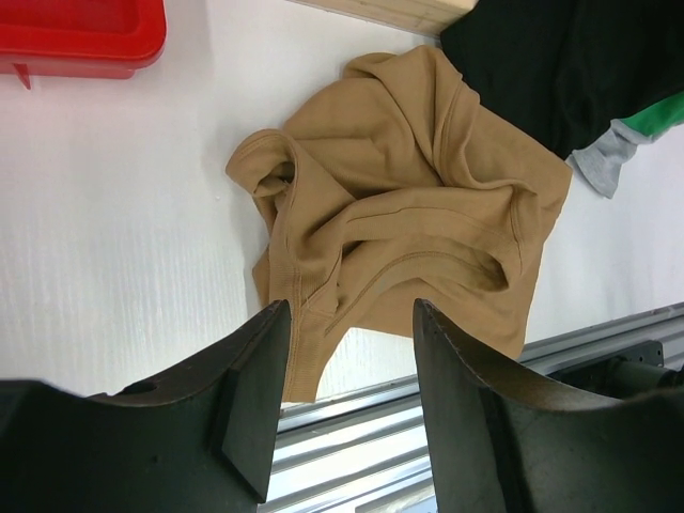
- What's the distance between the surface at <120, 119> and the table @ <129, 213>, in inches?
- 2.5 in
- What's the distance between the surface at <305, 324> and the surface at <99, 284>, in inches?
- 5.4 in
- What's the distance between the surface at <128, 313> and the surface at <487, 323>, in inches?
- 12.2 in
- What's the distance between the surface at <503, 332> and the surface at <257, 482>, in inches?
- 14.2 in
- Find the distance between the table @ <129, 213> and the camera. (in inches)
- 11.0 in
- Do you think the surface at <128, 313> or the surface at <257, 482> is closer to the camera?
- the surface at <257, 482>
